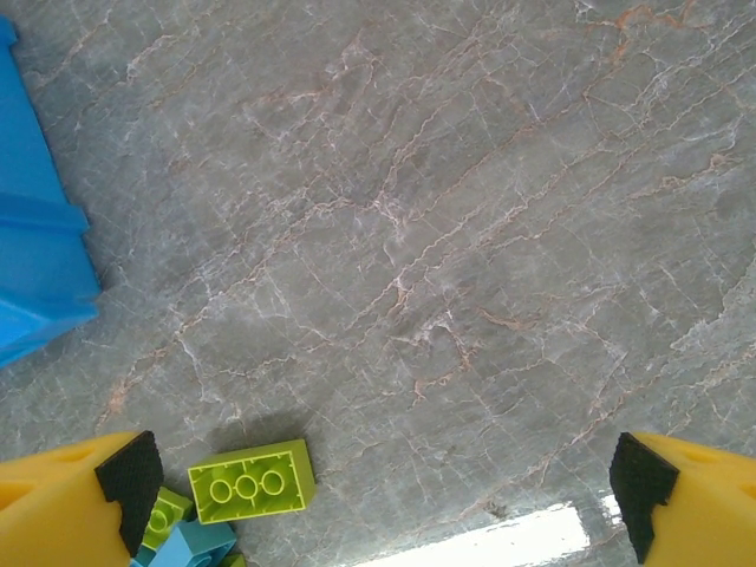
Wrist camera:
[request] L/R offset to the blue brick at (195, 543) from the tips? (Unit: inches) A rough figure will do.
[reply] 4 in left.
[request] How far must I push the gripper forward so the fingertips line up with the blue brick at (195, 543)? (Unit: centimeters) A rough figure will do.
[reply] About 9 cm.
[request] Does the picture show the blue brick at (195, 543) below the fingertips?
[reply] Yes.
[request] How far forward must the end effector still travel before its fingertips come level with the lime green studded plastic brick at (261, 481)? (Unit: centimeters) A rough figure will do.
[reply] About 11 cm.
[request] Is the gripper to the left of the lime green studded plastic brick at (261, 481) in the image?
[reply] No.
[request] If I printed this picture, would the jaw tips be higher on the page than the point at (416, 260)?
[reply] No.
